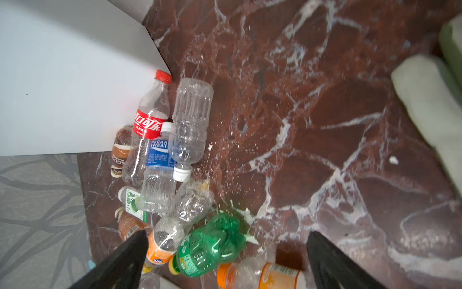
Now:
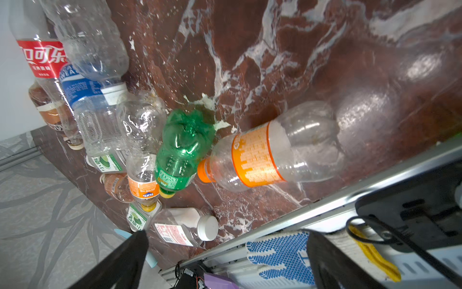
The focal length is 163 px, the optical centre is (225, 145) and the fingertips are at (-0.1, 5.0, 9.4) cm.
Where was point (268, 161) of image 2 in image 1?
out of view
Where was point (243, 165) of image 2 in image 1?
out of view
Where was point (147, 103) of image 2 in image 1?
[203, 196]
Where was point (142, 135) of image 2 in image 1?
[188, 217]
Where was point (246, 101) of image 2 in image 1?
[280, 237]
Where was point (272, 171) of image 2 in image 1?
out of view
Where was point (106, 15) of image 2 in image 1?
[204, 126]
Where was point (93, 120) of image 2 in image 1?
[157, 185]
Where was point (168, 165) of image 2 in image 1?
[198, 256]
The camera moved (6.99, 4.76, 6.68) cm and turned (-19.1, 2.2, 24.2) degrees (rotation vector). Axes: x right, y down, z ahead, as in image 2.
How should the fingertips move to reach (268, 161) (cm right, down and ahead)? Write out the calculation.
Match in image 1: out of view, so can't triangulate
Depth ≈ 13.9 cm
Right of the camera = (x - centre x) * depth / focal length = (268 - 225) * 13.9 / 163 = 3.7 cm
Down from the camera = (y - centre y) * depth / focal length = (161 - 145) * 13.9 / 163 = 1.4 cm
Offset = (right, down, depth) - fingertips = (3.7, 1.4, 13.9) - (-0.1, 5.0, 9.4) = (3.8, -3.6, 4.5) cm
Between the fingers? no
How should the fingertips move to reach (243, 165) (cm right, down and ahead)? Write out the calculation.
Match in image 1: out of view, so can't triangulate
Depth ≈ 15.4 cm
Right of the camera ≈ 1.7 cm
Down from the camera ≈ 1.7 cm
Offset = (right, down, depth) - fingertips = (1.7, 1.7, 15.4) - (-0.1, 5.0, 9.4) = (1.8, -3.3, 6.0) cm
Between the fingers? no
